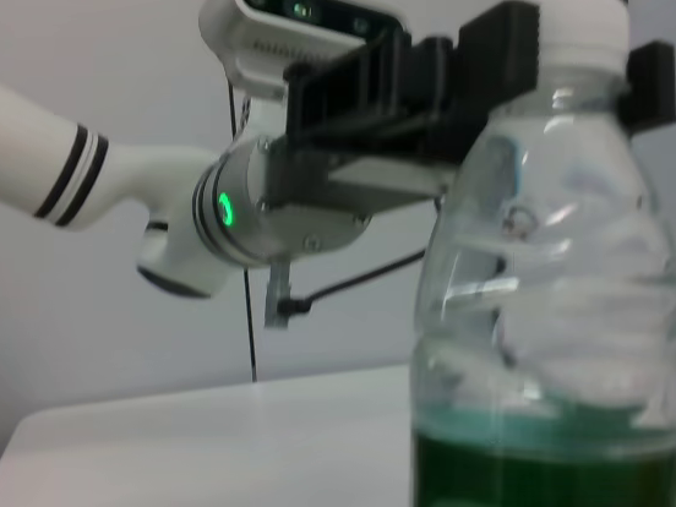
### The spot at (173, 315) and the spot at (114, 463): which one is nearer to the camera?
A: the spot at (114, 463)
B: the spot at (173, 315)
A

